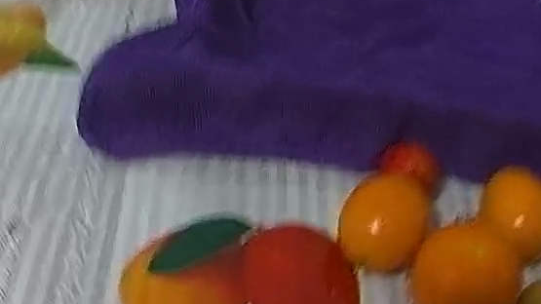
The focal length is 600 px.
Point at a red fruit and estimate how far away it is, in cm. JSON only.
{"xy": [296, 275], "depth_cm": 20.6}
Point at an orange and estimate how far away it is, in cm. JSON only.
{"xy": [383, 222], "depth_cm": 19.5}
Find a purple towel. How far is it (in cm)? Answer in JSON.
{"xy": [334, 28], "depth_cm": 29.9}
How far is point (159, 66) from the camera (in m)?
0.223
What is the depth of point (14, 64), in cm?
27.7
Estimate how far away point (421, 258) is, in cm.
18.8
